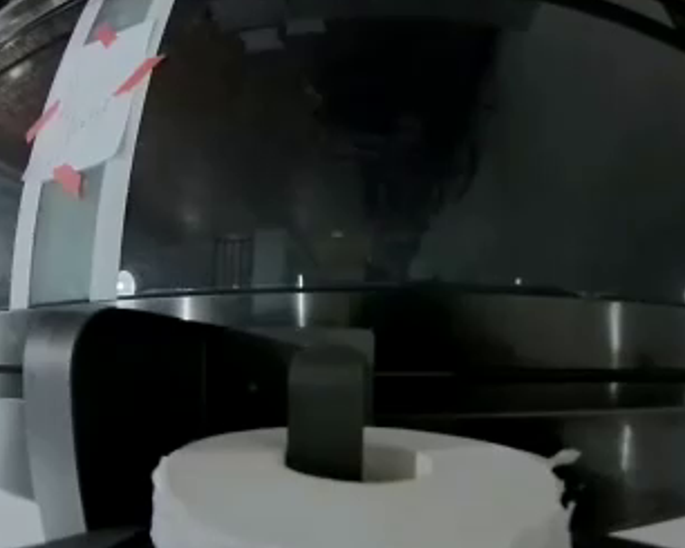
pixel [457, 316] distance from lens	35.9 cm
pixel [323, 99] depth estimate	45.1 cm
deeper object, pixel [301, 106] vs pixel [583, 354]	Pixel [301, 106]
pixel [442, 265] depth	38.2 cm
